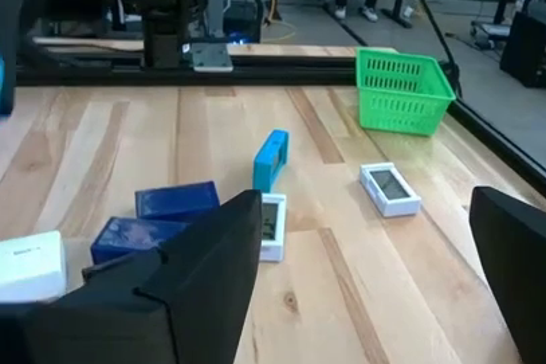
**Question:** The green basket at x=389, y=96 or the white block at x=18, y=274: which is farther from the fingertips of the gripper?
**Answer:** The green basket

**Question:** Would moving the blue charger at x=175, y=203 left or right bring it to the horizontal centre of the image?
**Answer:** Right

**Question:** The green basket at x=389, y=96 is the target. Does the blue charger need to go farther from the camera or closer to it to reach it? Answer with one word.
**Answer:** Farther

**Question:** Given the white block at x=18, y=274, is the blue charger down or up from it in the picture?
**Answer:** Up

